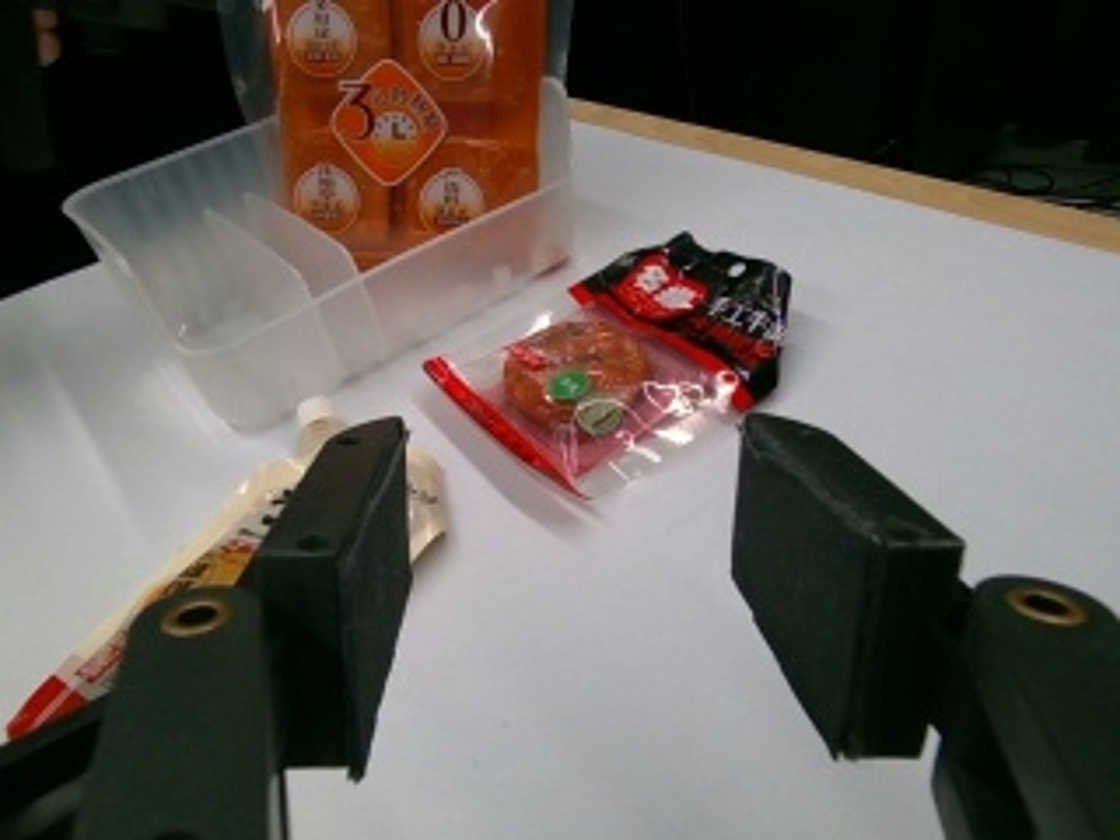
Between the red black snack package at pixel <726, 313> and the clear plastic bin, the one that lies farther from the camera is the clear plastic bin.
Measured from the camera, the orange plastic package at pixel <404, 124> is 16 inches away.
